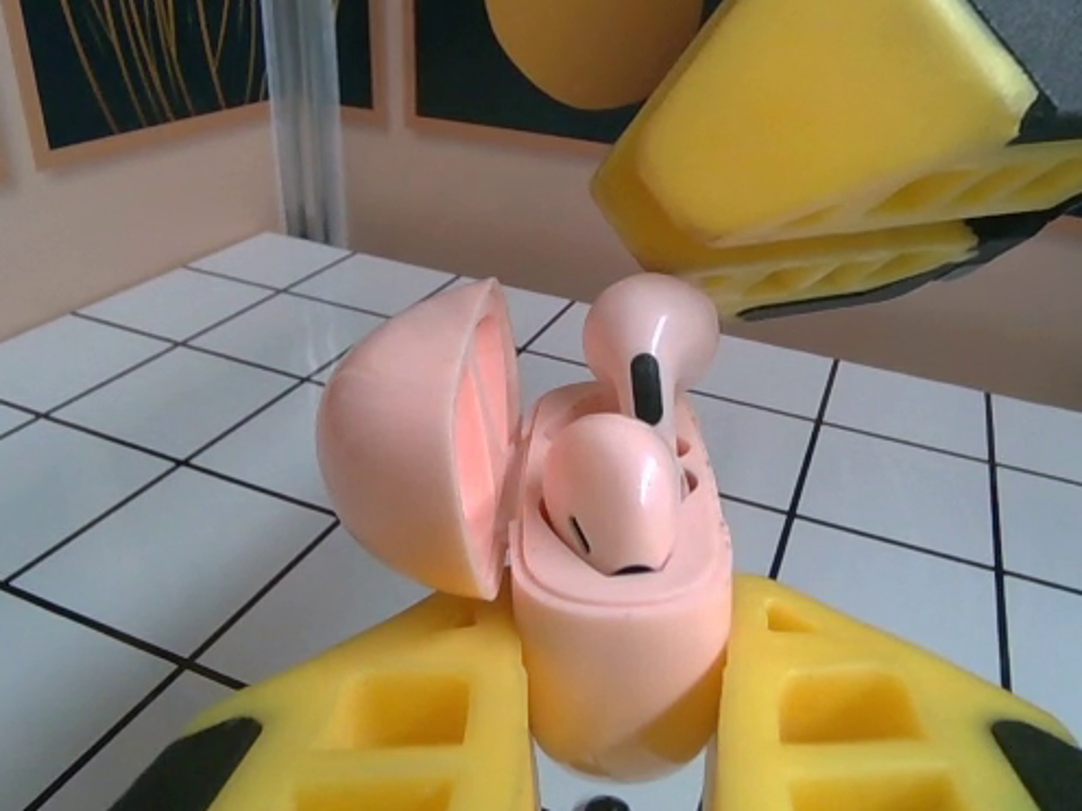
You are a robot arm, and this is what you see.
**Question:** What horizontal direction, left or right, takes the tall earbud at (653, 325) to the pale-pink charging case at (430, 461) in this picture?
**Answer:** left

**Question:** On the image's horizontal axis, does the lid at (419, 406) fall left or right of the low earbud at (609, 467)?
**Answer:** left

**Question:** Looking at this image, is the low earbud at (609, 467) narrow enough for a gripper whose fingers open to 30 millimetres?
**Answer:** Yes.

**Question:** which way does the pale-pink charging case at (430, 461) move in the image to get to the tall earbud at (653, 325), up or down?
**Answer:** up

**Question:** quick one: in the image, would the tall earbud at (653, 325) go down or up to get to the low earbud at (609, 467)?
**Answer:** down

